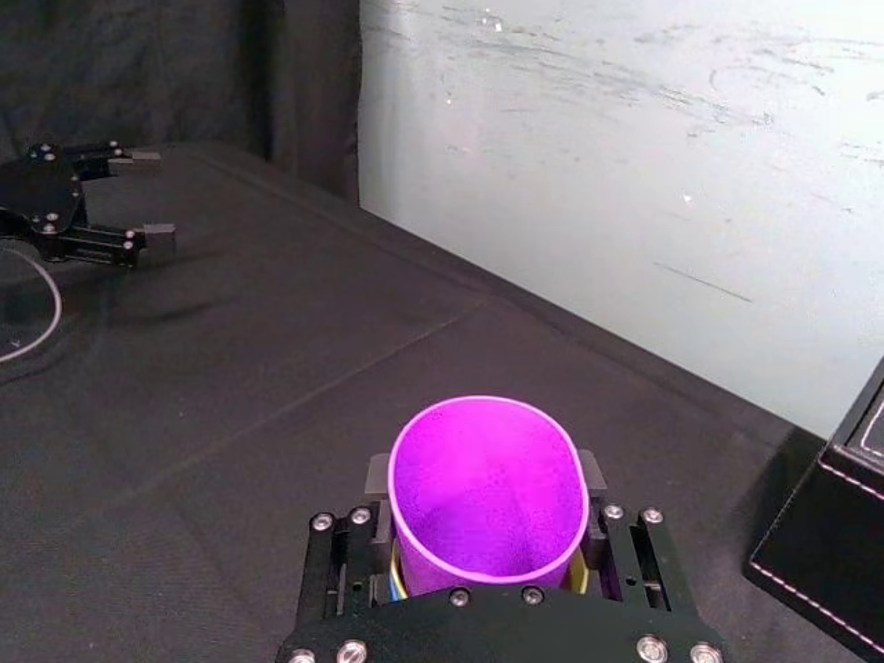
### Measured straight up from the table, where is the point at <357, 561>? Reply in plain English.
Its height is 12.7 cm.

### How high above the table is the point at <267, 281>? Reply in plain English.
It's 0.0 cm up.

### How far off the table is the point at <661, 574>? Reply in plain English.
Its height is 13.5 cm.

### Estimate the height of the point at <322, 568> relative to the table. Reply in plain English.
Its height is 12.7 cm.

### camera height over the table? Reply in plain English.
The camera is at 24.7 cm.

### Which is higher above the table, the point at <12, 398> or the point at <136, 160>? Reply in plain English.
The point at <136, 160> is higher.

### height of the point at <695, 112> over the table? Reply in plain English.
Its height is 13.3 cm.

